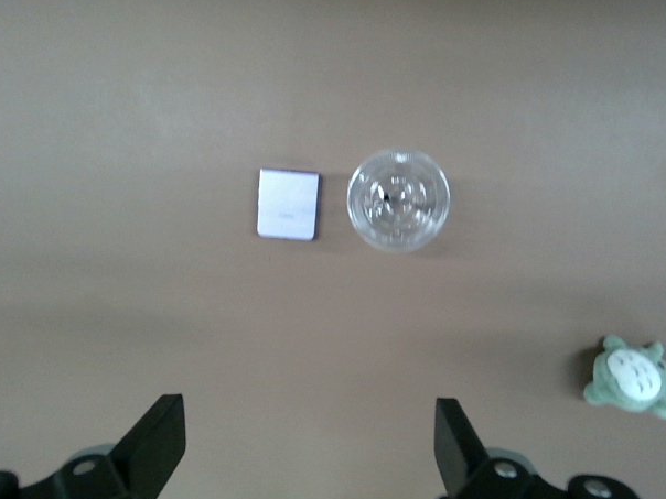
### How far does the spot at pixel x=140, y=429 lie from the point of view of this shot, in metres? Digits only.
0.126

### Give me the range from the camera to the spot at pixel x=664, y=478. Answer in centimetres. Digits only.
57.5

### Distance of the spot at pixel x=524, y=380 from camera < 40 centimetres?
No.

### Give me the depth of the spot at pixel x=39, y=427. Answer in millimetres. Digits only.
646

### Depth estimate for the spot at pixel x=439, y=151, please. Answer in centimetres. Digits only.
53.7

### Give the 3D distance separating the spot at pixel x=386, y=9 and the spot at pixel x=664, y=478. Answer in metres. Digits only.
0.730

